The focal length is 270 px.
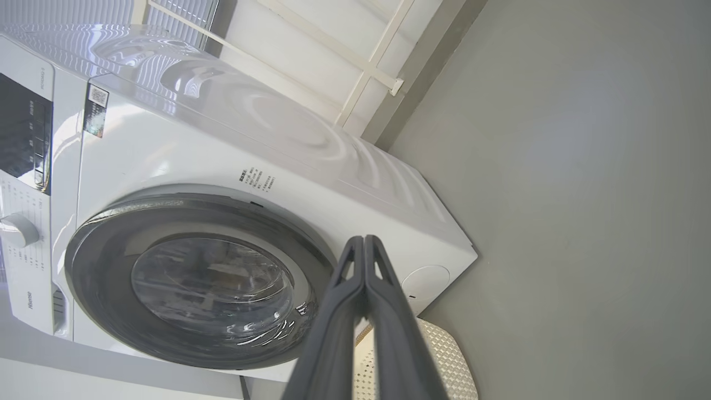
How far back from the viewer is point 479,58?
0.874 m

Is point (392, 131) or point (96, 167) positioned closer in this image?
point (96, 167)

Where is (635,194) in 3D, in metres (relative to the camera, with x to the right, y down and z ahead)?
(0.410, -0.008, 0.383)

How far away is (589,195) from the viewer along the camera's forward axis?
440 mm

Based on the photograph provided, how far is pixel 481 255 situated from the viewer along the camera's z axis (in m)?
0.585

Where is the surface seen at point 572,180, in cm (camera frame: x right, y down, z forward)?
(38.4, -3.3, 47.1)

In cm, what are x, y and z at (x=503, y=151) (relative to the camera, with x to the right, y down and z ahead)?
(35.2, -11.3, 64.1)

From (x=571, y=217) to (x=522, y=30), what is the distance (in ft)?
1.889

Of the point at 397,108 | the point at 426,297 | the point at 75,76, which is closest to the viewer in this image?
the point at 75,76

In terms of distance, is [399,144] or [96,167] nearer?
[96,167]

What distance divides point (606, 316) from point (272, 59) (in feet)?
3.915

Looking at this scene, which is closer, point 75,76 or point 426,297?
point 75,76

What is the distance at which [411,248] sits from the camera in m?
0.508

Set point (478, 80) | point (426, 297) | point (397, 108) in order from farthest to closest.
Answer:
1. point (397, 108)
2. point (478, 80)
3. point (426, 297)

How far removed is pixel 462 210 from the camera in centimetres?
68.5

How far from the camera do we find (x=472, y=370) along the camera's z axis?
1.643 ft

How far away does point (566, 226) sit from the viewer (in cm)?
45.5

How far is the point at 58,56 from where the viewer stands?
29.0 cm

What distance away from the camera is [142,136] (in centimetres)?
33.1

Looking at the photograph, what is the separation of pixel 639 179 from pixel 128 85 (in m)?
0.708

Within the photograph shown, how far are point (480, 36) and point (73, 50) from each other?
41.38 inches

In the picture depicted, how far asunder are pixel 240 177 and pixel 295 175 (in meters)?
0.074

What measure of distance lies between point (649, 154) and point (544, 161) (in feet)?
0.530
